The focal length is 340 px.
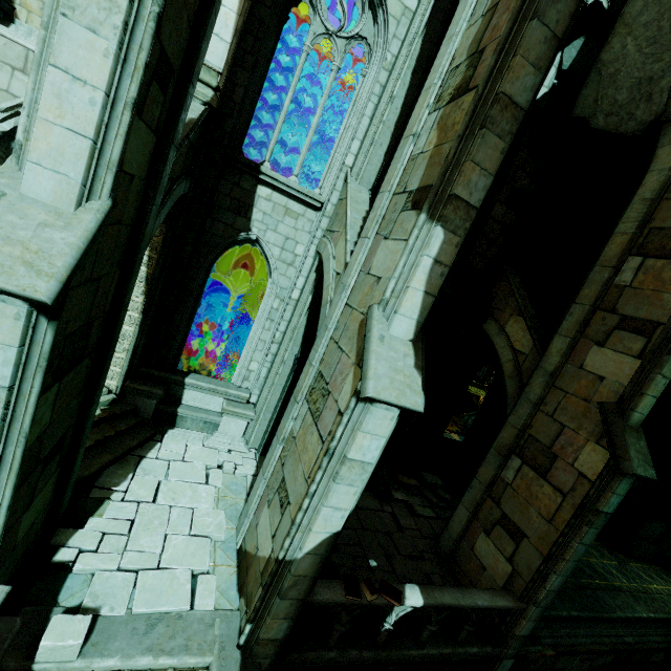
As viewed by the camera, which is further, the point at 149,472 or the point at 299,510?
the point at 149,472

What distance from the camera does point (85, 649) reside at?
15.4 ft

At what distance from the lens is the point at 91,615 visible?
15.7 ft

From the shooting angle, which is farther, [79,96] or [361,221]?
[361,221]

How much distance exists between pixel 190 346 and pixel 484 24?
15.6 meters

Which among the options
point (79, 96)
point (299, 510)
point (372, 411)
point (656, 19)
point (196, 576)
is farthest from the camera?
point (656, 19)

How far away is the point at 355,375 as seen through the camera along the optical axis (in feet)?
16.0

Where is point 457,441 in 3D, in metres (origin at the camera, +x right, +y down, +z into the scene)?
(5.06, 4.41, 13.89)

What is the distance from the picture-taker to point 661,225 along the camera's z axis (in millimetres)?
7219

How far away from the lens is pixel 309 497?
192 inches

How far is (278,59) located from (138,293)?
700 cm

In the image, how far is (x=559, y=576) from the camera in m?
7.05

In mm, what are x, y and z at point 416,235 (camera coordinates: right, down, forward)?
(1099, -1355, 4539)

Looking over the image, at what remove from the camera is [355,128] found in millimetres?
8914

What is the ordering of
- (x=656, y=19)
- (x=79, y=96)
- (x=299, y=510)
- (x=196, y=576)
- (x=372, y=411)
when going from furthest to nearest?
(x=656, y=19) → (x=196, y=576) → (x=299, y=510) → (x=372, y=411) → (x=79, y=96)

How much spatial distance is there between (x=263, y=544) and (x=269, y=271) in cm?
674

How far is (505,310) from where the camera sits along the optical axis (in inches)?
405

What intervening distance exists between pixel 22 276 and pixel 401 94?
29.8 feet

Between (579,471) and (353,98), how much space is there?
34.7 feet

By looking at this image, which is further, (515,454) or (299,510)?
(515,454)

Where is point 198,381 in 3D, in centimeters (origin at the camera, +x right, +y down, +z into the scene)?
(-395, 132, 970)

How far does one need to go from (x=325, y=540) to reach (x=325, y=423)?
169cm

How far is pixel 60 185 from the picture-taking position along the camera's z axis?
10.6 feet
